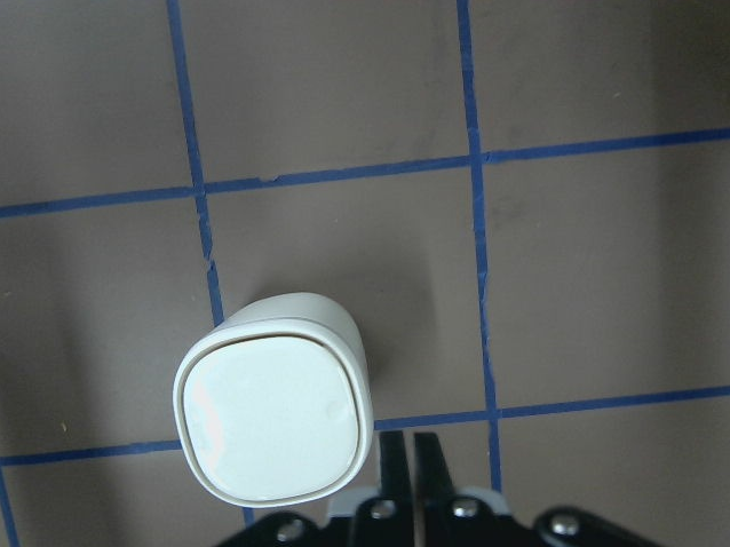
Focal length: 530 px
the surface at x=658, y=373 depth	0.488 metres
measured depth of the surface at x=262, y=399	0.353 metres
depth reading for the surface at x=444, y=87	0.445 metres
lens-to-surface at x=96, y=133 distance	0.454 metres
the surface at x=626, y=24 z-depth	0.434 metres
